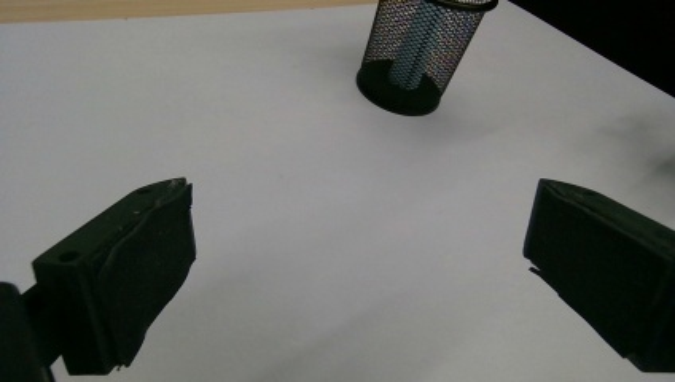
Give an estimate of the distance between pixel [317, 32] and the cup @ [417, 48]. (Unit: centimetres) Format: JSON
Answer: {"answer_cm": 15.5}
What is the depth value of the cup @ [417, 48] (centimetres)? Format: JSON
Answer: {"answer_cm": 26.1}
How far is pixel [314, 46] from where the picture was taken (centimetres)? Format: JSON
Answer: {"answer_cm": 35.4}
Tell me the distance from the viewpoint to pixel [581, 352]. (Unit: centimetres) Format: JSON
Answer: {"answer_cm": 19.3}
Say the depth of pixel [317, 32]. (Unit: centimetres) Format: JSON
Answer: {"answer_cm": 37.5}
